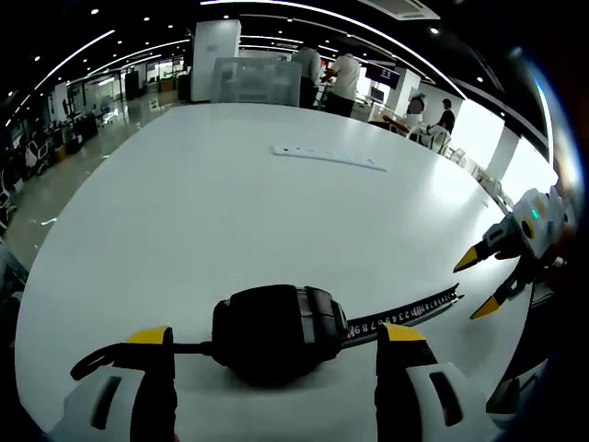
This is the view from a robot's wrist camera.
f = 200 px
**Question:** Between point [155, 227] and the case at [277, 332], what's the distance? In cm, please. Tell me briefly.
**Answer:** Looks like 20.8 cm.

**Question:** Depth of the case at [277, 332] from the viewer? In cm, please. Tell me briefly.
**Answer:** Approximately 8.0 cm.

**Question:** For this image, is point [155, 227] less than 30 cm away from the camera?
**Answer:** yep

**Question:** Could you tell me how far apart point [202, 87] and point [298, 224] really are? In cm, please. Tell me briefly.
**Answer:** Close to 525.6 cm.

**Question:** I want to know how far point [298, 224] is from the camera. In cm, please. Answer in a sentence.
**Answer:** Its depth is about 24.5 cm.

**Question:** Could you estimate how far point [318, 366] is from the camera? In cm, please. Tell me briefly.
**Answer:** 13.6 cm or so.

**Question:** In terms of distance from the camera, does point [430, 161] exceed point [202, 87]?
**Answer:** nope

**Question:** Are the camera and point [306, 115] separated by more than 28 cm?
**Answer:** yep

